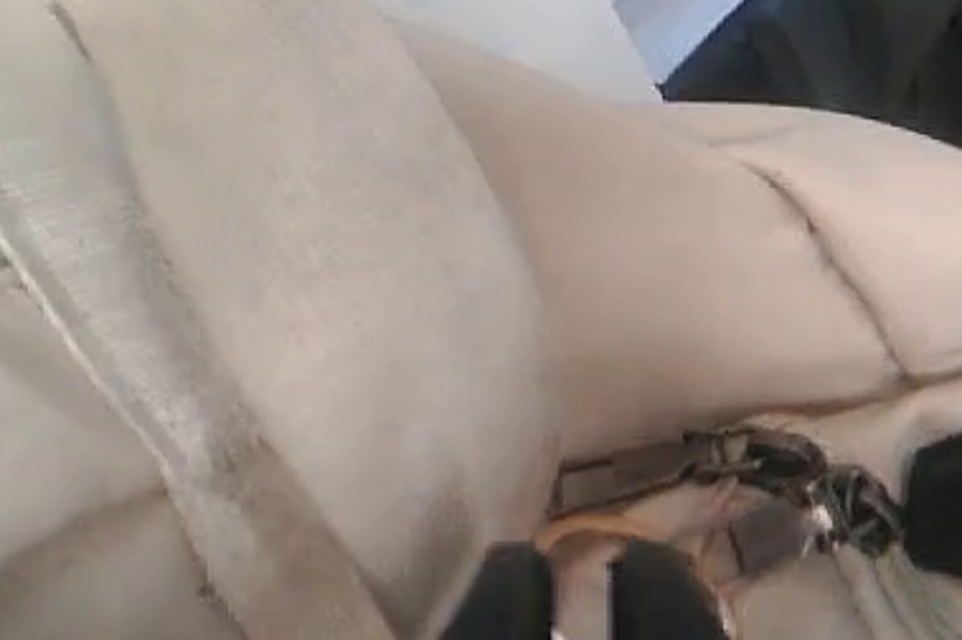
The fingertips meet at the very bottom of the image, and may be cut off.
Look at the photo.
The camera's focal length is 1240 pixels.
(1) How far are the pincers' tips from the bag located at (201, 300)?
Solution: ~7.7 cm.
